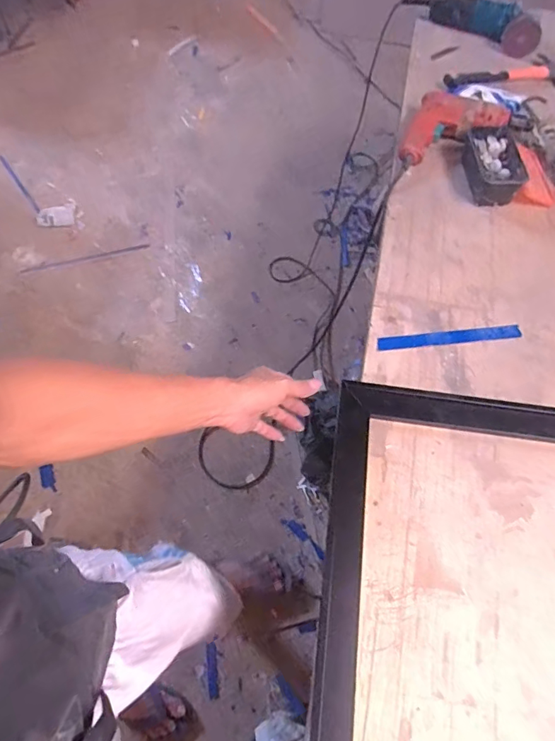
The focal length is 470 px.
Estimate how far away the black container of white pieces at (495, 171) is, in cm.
83.0
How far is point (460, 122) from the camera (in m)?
0.842
